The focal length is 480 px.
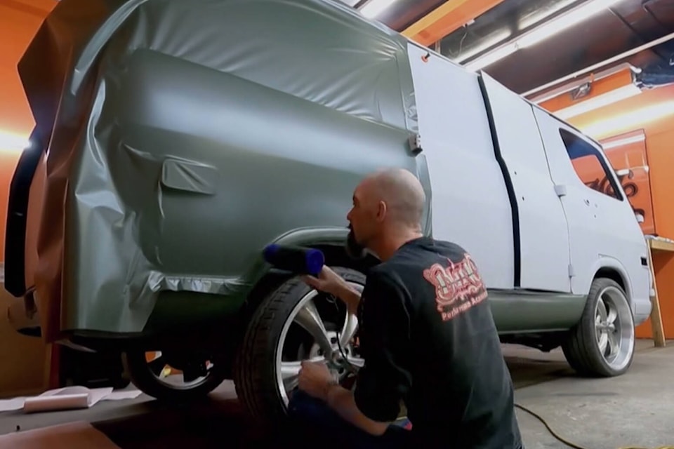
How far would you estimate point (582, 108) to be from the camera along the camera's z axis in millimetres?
6695

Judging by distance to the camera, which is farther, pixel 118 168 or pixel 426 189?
pixel 426 189

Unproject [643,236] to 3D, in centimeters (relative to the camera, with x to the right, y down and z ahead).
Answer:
(251, 10, 391)

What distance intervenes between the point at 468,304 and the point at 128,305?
2.69 feet

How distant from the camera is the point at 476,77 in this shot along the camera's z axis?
260cm

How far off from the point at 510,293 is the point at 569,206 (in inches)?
38.8

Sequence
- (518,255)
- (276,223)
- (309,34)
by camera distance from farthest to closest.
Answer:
1. (518,255)
2. (309,34)
3. (276,223)

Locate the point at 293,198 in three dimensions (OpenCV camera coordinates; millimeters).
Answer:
(-133, -81, 1466)

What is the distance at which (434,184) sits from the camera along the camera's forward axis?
1.97m

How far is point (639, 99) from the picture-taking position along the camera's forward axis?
6.70 m

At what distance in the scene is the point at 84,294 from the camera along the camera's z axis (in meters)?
1.09

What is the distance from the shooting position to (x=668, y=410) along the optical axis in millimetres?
2279

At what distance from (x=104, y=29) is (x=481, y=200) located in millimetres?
1646

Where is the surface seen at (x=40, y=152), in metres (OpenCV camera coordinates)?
(-1.12, -0.27, 1.81)

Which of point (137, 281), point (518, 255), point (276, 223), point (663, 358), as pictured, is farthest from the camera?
point (663, 358)

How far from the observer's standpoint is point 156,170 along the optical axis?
1223 mm

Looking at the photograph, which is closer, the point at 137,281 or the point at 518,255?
the point at 137,281

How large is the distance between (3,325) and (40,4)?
281cm

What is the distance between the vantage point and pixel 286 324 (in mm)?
1429

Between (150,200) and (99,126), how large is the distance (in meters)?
0.22

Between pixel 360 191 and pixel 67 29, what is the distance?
953 millimetres

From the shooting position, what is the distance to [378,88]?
1881mm

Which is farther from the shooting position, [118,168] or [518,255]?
[518,255]
